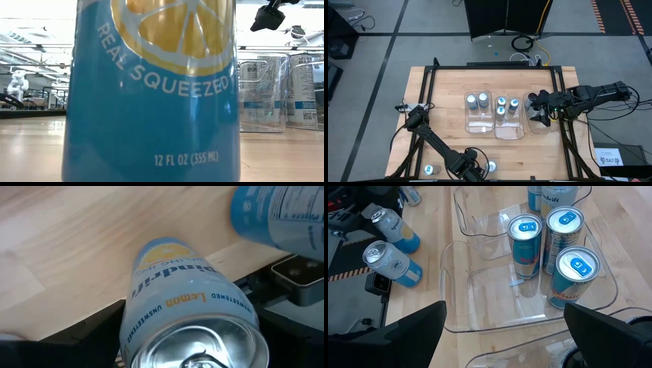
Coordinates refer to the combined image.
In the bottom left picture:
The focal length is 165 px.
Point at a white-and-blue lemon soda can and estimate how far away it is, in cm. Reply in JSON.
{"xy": [187, 302], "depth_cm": 6.2}
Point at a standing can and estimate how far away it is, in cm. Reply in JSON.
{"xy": [278, 216], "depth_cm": 10.2}
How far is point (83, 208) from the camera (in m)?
0.144
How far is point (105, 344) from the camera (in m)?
0.074
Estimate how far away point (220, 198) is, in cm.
15.4
